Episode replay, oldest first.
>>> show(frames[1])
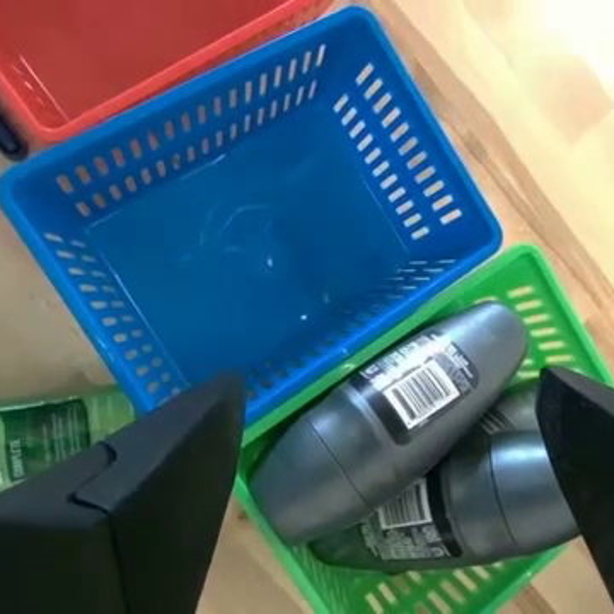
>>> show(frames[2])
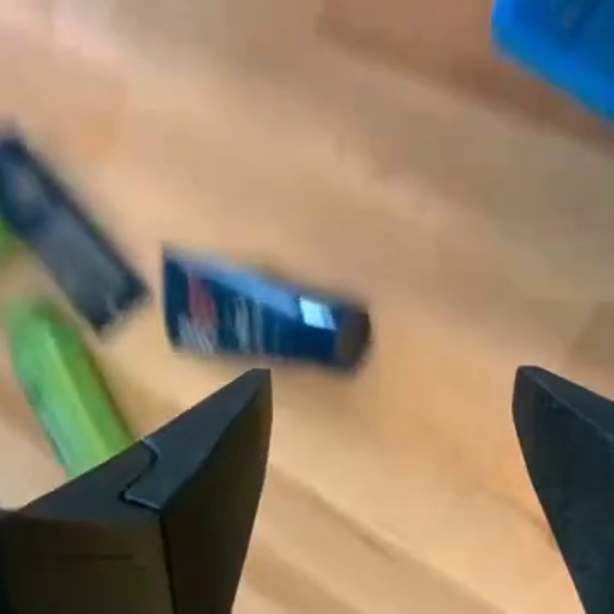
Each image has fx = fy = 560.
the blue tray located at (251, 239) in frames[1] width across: 15.2 centimetres
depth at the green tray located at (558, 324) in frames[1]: 23.9 centimetres
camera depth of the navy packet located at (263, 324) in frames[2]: 22.6 centimetres
